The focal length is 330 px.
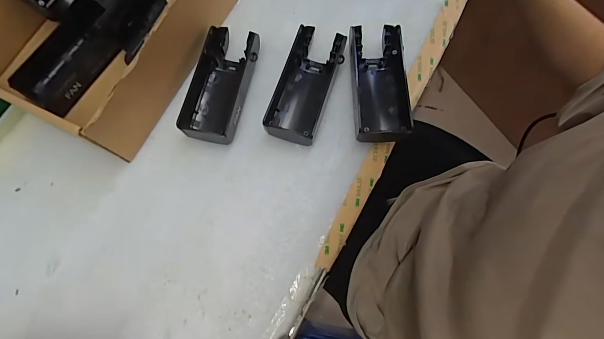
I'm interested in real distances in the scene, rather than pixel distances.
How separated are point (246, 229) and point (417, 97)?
0.20m

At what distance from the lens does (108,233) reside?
28.1 cm

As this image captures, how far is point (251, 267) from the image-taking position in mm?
268

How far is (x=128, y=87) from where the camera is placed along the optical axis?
273mm

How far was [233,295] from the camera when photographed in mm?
263

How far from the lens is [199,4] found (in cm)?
31.7

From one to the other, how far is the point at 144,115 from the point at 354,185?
19.5 centimetres

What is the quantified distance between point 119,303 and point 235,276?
95 millimetres

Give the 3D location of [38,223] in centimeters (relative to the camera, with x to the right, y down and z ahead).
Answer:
(-22.7, 4.6, 28.7)

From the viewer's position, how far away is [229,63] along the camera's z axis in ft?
1.05

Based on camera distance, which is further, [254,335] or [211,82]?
[211,82]

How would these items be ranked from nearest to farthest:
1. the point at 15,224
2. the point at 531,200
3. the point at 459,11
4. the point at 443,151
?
1. the point at 531,200
2. the point at 15,224
3. the point at 459,11
4. the point at 443,151

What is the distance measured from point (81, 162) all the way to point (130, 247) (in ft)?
0.31

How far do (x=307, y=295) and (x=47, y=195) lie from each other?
243 millimetres

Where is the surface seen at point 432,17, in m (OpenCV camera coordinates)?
(0.127, -0.148, 0.325)

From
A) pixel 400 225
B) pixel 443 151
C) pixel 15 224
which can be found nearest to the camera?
pixel 15 224

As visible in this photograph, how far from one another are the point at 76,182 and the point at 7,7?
171mm

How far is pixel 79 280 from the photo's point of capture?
0.27 m

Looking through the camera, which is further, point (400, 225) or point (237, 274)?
point (400, 225)

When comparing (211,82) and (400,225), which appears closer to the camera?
(211,82)

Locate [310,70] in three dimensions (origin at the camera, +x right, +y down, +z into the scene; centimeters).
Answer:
(0.8, -9.3, 31.2)

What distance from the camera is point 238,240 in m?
0.27

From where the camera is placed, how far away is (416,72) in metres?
0.31
